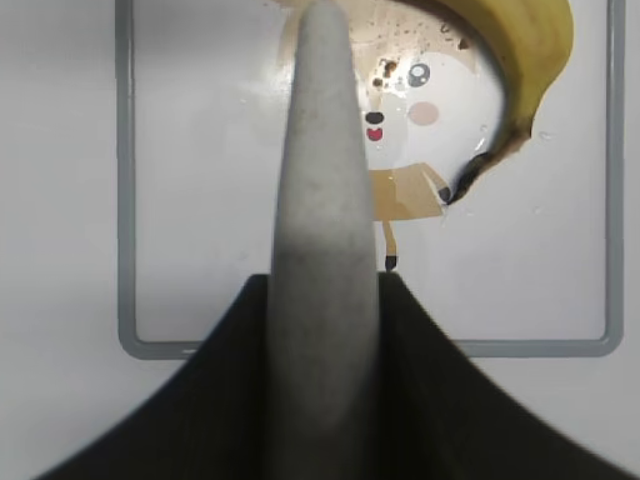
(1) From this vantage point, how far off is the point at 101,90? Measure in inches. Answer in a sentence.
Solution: The point at 101,90 lies at roughly 10.8 inches from the camera.
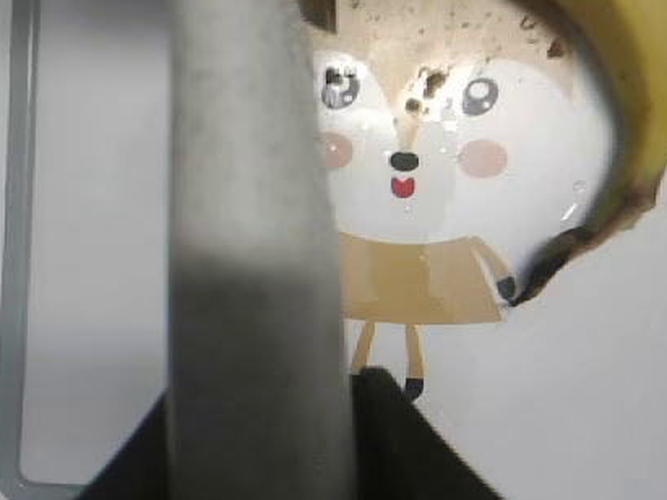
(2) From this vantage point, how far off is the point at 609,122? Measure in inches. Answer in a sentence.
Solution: The point at 609,122 lies at roughly 8.9 inches from the camera.
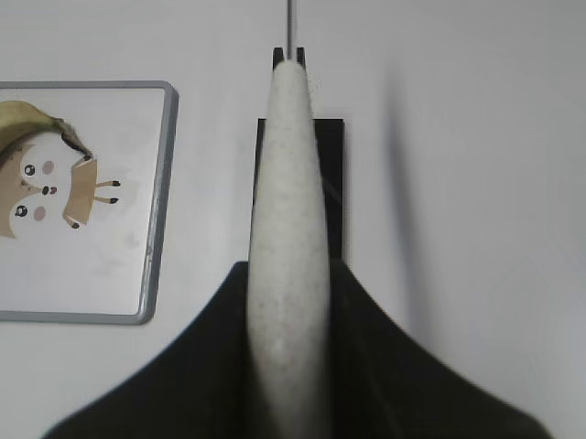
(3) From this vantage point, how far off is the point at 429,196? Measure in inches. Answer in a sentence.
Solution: The point at 429,196 lies at roughly 15.2 inches from the camera.
